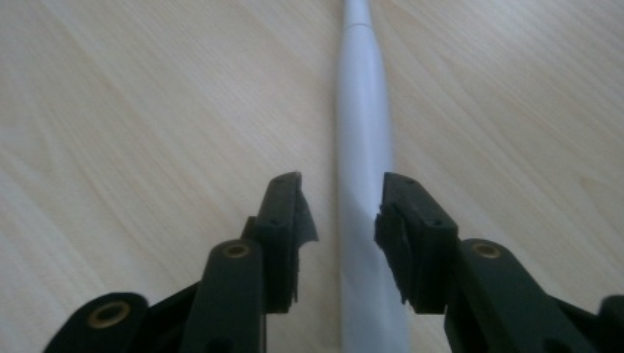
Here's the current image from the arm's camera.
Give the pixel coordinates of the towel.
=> not found
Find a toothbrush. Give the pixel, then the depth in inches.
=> 364,155, 6 in
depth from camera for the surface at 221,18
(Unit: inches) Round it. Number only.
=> 7
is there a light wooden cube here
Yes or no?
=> no
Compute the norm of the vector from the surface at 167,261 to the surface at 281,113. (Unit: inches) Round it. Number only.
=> 4
